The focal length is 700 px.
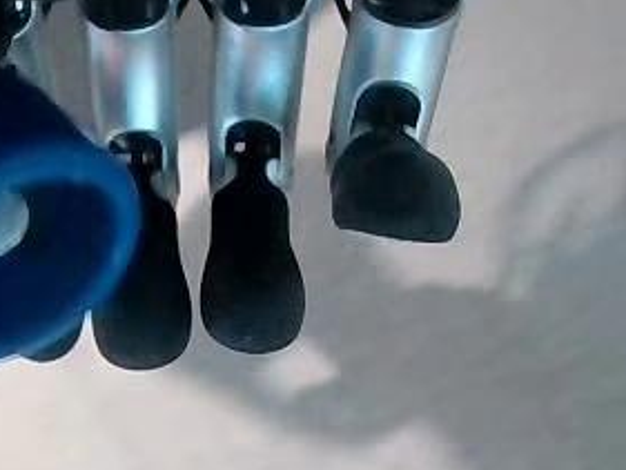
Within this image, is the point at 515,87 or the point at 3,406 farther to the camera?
the point at 515,87

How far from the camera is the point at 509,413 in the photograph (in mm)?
393

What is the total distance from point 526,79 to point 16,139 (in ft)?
1.501

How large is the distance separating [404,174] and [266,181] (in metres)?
0.027

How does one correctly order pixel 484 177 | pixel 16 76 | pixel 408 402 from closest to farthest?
1. pixel 16 76
2. pixel 408 402
3. pixel 484 177

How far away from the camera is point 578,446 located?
38.3cm

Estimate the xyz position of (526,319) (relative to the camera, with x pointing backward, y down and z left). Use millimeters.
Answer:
(-419, 48, -114)

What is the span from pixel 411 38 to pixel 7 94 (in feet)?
0.244

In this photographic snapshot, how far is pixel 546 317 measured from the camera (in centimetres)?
41.9

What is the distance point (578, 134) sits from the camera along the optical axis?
0.477 meters

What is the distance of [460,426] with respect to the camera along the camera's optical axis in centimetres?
39.0

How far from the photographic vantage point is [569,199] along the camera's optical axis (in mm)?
455

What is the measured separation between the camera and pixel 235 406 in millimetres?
399

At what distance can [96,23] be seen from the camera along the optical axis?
13.0 cm

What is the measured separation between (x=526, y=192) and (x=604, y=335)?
9.5 cm

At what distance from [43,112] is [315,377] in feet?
1.100

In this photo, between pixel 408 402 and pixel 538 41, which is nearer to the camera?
pixel 408 402

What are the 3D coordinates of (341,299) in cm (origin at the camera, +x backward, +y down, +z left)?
(-42.9, 3.9, -1.6)

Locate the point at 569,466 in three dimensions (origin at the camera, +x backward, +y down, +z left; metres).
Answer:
(-0.378, 0.117, -0.124)

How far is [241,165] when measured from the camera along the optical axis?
0.145m

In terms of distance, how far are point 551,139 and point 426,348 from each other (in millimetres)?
157

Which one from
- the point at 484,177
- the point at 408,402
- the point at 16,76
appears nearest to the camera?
the point at 16,76
